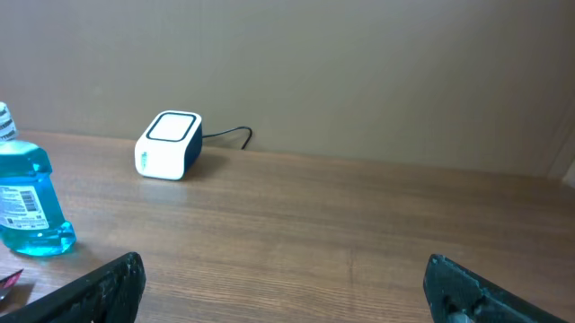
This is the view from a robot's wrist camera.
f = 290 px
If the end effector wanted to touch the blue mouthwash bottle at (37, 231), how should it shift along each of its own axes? Left: 27.5 cm, then down: 13.3 cm, then forward: 18.4 cm
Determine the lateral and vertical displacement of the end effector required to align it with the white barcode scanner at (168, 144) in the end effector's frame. Left: 20.0 cm, then down: 11.0 cm
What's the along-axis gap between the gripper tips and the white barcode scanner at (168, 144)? 38.7 cm
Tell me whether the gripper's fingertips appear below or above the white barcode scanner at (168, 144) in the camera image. Below
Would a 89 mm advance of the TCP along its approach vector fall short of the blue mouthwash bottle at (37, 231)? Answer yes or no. Yes
